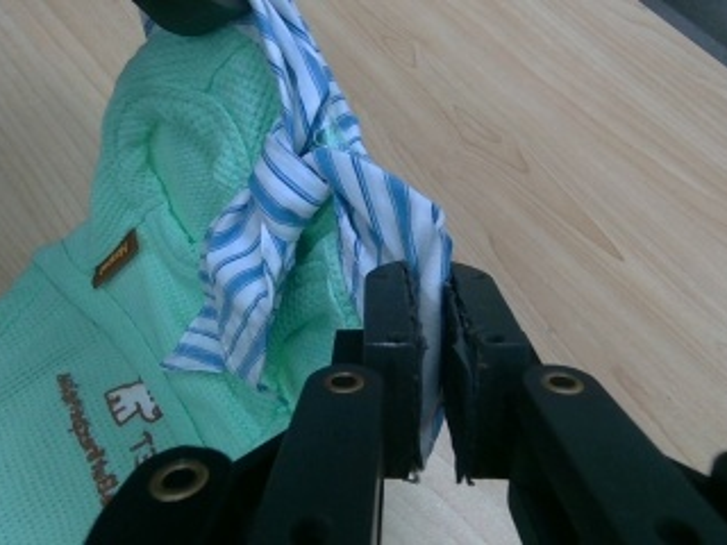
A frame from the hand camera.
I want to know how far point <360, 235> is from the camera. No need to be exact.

Approximately 10 centimetres.

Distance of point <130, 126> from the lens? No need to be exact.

Approximately 15 centimetres.

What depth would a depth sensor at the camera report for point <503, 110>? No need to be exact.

30 centimetres.

